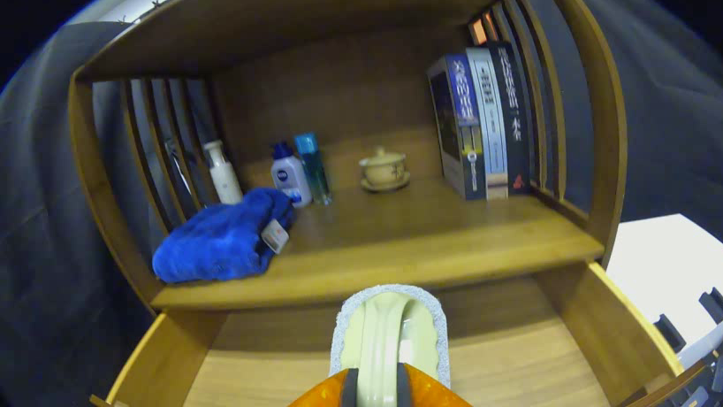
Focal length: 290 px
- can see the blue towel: YES.
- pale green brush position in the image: (x=383, y=342)
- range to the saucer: 509 mm.
